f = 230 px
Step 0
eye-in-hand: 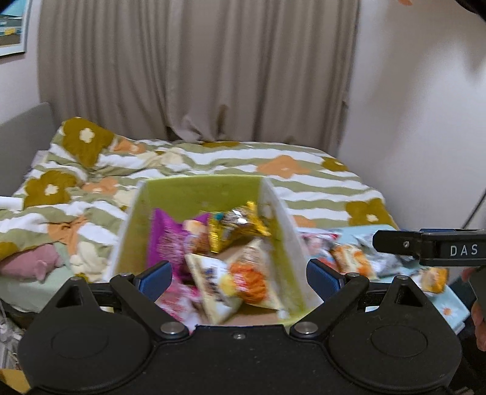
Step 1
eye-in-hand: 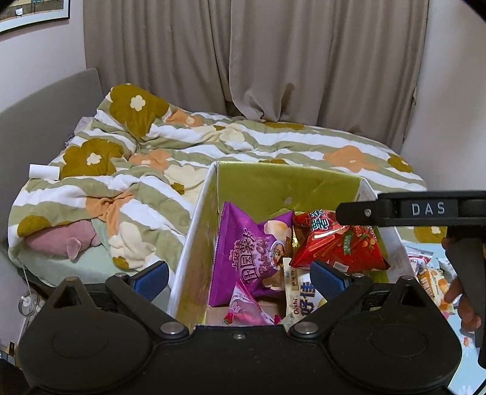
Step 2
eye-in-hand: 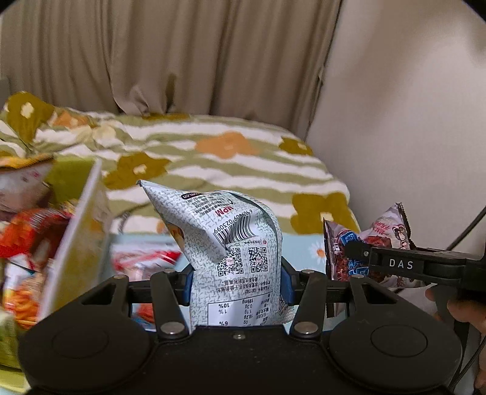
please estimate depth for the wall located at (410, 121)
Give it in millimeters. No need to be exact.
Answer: approximately 651 millimetres
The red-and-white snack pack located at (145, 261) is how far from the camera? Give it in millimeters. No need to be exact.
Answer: approximately 233 millimetres
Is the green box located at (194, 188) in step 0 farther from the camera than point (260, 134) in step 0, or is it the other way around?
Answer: point (260, 134) in step 0
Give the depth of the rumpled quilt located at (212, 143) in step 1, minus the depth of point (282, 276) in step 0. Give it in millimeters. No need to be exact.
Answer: 621 millimetres
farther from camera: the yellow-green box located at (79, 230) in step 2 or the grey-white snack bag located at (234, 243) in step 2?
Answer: the yellow-green box
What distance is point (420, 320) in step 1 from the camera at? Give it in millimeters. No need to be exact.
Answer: approximately 51 millimetres
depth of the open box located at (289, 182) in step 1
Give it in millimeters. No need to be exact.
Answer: approximately 346 millimetres
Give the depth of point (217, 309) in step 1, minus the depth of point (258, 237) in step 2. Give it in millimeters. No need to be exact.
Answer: 163 millimetres
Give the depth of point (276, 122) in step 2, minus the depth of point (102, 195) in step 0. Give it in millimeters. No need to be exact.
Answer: 611 millimetres
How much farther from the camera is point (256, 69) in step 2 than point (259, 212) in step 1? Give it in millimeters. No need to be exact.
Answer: 764 millimetres
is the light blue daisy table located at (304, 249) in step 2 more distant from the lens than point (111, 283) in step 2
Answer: yes
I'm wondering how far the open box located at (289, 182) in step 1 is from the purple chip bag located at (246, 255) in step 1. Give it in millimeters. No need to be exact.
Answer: approximately 144 millimetres
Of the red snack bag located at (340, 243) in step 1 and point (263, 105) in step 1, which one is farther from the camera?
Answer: point (263, 105) in step 1
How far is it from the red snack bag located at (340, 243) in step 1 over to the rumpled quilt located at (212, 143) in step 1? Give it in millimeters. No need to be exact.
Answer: approximately 843 millimetres
